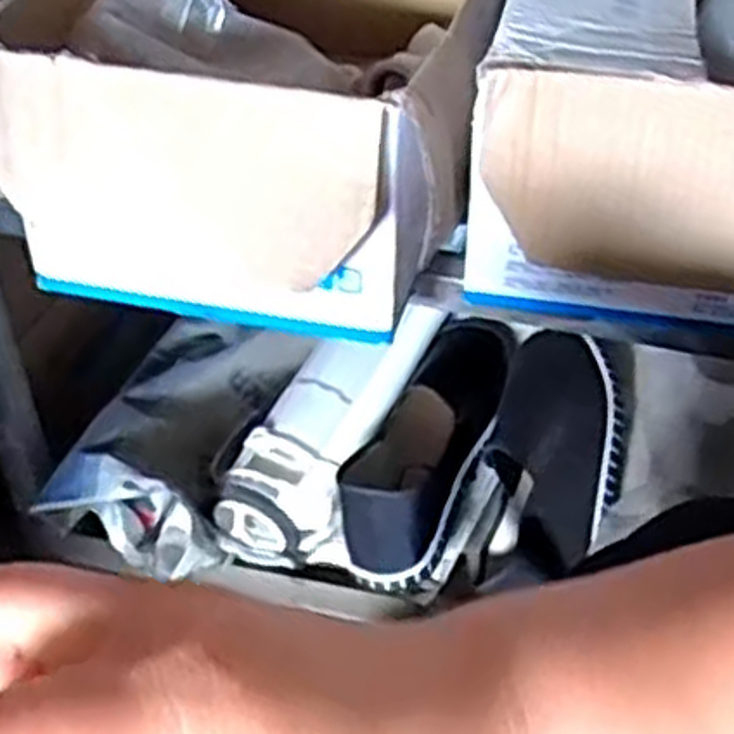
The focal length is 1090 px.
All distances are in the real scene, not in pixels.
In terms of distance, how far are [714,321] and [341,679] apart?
15.95 inches

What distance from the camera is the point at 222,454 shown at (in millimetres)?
933

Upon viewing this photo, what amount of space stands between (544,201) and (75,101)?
22.5cm

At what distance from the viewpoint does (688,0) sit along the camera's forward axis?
0.590 m

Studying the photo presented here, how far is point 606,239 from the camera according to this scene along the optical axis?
1.744 feet

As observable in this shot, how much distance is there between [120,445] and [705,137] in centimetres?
54.6

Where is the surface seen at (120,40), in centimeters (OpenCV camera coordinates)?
(-13.0, -17.3, 57.3)

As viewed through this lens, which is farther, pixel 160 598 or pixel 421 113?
pixel 421 113

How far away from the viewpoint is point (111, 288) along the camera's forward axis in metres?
0.588

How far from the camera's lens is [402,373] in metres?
0.917

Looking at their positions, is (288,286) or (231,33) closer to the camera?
(288,286)

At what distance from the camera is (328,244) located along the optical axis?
0.512m

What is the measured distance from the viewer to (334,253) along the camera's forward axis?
0.513 m

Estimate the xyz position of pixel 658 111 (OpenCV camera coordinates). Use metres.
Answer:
(0.135, -0.118, 0.488)

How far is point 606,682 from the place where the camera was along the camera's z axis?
0.843ft

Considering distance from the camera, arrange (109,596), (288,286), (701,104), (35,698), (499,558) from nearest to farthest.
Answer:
1. (35,698)
2. (109,596)
3. (701,104)
4. (288,286)
5. (499,558)

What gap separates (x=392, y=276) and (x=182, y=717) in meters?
0.354

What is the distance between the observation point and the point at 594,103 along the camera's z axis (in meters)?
0.492

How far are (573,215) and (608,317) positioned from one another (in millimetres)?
82

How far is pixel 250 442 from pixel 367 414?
0.098 meters

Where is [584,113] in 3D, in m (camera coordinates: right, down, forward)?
(0.102, -0.119, 0.496)

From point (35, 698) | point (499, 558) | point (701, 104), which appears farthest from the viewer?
point (499, 558)

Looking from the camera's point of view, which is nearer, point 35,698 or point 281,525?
point 35,698
